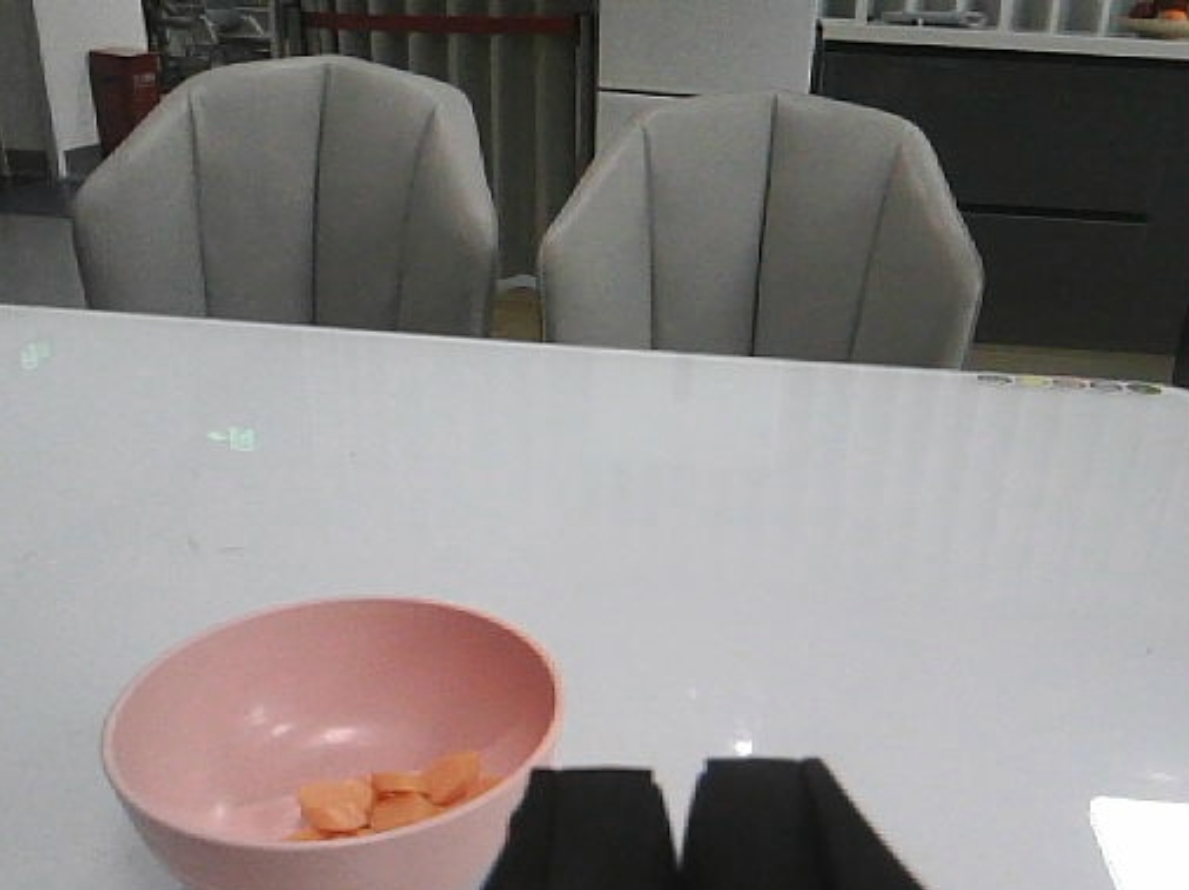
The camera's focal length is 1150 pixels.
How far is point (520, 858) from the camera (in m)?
0.102
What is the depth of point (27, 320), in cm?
89.7
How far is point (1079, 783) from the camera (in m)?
0.439
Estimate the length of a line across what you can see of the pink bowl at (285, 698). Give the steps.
Real span ≈ 12.4 cm
Edge pixels: (104, 763), (548, 763)
Span in the image = 548 − 104 = 444 px
